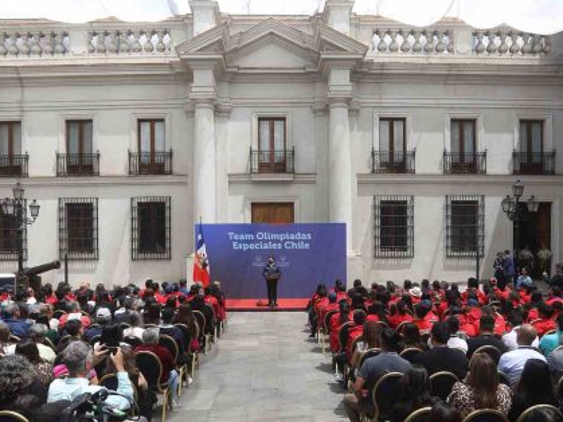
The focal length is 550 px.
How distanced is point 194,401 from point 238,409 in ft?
2.65

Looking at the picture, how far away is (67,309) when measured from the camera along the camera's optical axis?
363 inches

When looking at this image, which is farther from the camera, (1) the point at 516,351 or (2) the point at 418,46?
(2) the point at 418,46

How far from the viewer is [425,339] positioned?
7220mm

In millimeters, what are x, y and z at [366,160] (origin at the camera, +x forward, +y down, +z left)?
(20656, -1893, -3180)

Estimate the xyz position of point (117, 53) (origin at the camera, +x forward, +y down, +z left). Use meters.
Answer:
(20.71, -5.93, 6.16)

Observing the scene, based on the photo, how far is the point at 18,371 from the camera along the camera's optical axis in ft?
14.1

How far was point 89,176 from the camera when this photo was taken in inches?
808

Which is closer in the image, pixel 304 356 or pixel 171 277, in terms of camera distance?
pixel 304 356

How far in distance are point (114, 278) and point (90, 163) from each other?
14.6 feet

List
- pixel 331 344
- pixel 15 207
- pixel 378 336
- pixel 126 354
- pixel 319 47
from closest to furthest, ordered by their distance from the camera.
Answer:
pixel 126 354 < pixel 378 336 < pixel 331 344 < pixel 15 207 < pixel 319 47

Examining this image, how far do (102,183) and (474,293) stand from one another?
1473cm

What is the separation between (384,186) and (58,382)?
1734 centimetres

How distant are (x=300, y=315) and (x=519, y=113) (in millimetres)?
11891

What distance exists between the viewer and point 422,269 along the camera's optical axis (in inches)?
814

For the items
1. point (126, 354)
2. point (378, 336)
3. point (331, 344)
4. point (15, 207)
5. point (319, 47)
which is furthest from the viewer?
point (319, 47)

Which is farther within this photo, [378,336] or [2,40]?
[2,40]

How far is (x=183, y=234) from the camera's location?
2053 centimetres

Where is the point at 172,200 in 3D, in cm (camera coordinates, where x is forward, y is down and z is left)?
(2063, -38, 409)

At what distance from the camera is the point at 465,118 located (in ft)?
68.5

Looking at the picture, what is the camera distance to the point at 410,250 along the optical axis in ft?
67.7

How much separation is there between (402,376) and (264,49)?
680 inches

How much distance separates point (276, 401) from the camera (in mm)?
7389
